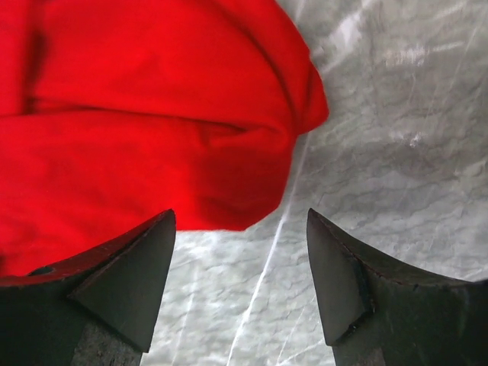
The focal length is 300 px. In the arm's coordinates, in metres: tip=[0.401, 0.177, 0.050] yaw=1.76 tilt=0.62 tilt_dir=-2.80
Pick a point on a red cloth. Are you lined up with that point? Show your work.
Red cloth: at (142, 108)
Going straight down, the gripper lands at: (247, 200)
Gap right in the picture ~ -0.058 m
Gap up in the picture ~ 0.053 m
Picture right, in the arm's axes = (cos(yaw), sin(yaw)) = (cos(1.76), sin(1.76)) = (-0.188, 0.982)
Picture up, in the arm's axes = (-sin(yaw), cos(yaw)) = (-0.982, -0.188)
Move = gap right * picture right + gap up * picture up = -0.058 * (-0.188, 0.982) + 0.053 * (-0.982, -0.188) = (-0.041, -0.067) m
New position = tip + move = (0.401, 0.177) + (-0.041, -0.067) = (0.360, 0.110) m
Distance to move = sqrt((-0.041)**2 + (-0.067)**2) = 0.079 m
Lined up (within 0.02 m)? 0.079 >= 0.02, so no
